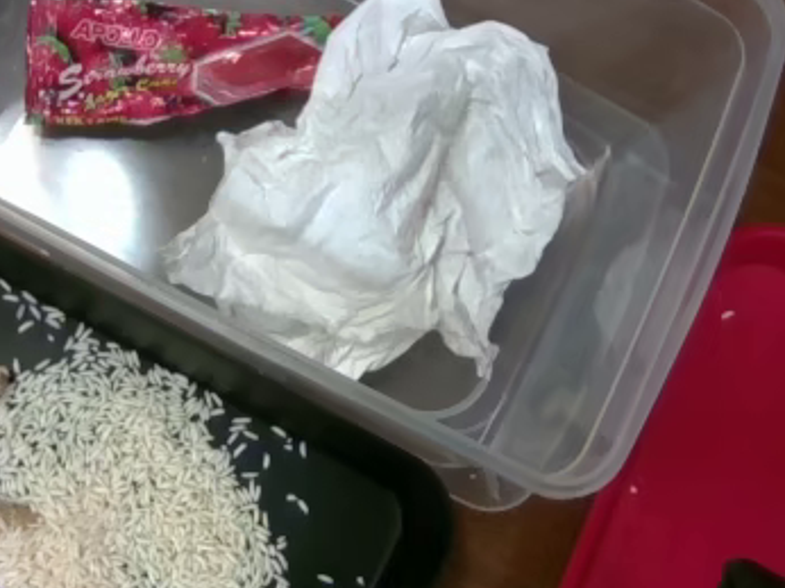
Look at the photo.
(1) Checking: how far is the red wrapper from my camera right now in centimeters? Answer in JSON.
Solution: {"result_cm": 30.3}
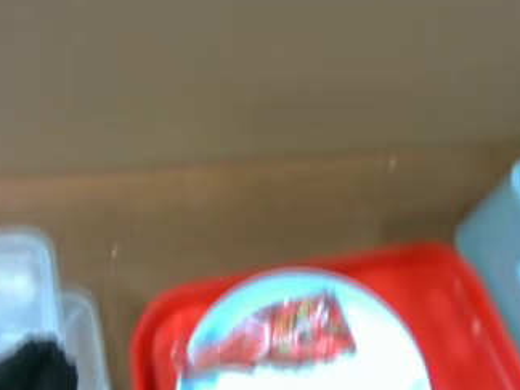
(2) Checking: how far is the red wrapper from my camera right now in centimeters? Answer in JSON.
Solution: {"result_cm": 40.6}
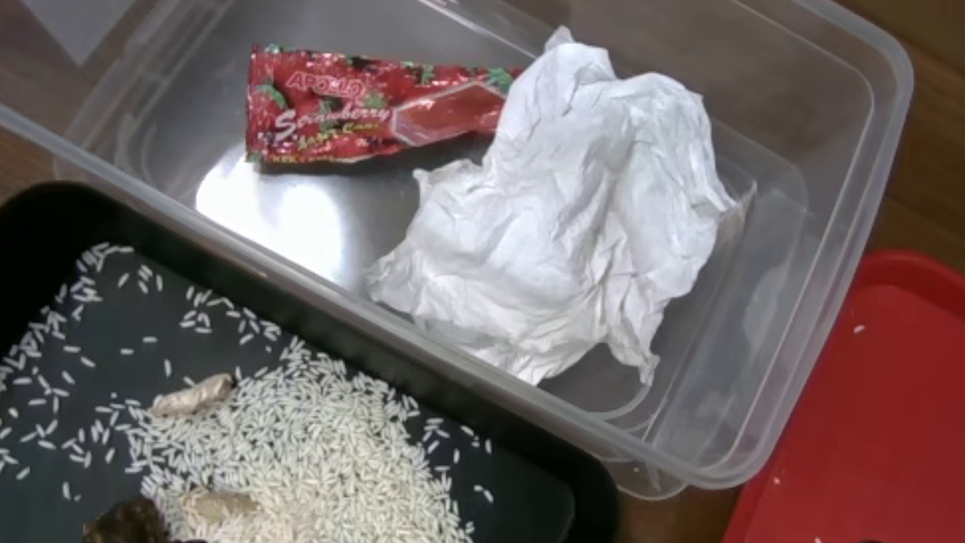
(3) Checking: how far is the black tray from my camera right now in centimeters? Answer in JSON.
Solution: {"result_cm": 28.6}
